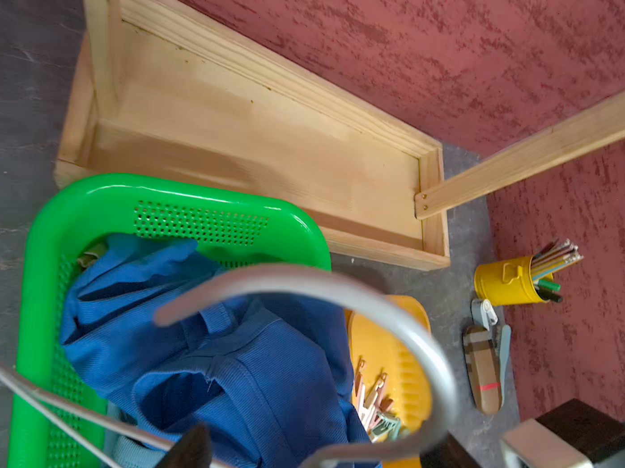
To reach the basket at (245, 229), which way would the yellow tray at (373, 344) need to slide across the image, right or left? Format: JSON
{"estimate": "left"}

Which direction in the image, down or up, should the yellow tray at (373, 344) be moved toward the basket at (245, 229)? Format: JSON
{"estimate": "up"}

